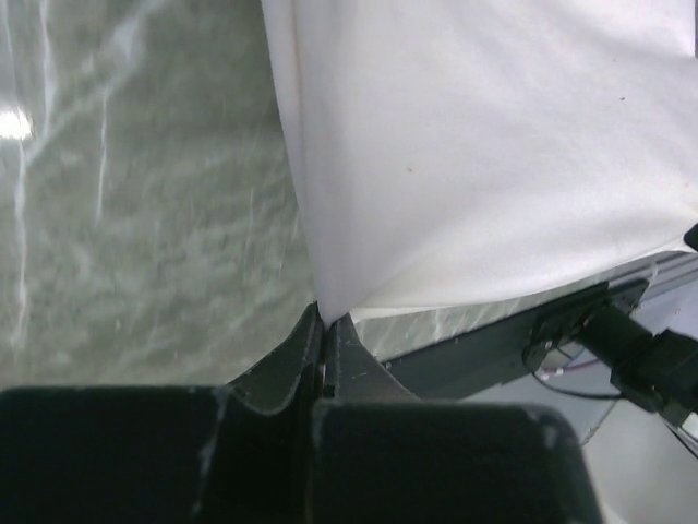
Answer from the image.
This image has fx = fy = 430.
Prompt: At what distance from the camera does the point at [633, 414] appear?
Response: About 90.8cm.

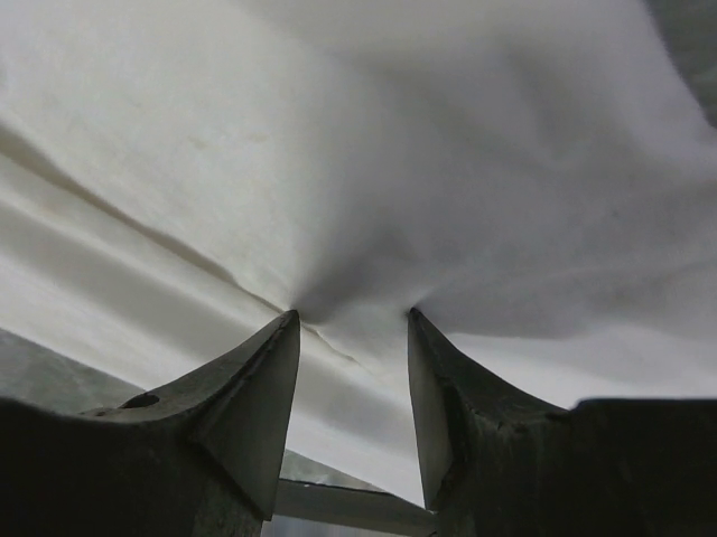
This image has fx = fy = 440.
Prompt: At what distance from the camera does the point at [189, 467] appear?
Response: About 6.1cm.

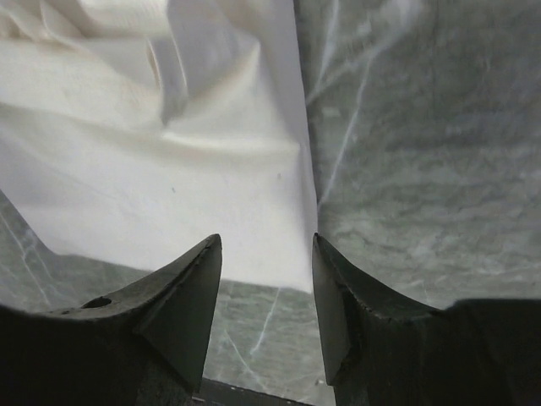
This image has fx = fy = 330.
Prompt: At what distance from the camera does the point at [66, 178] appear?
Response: About 22.1cm.

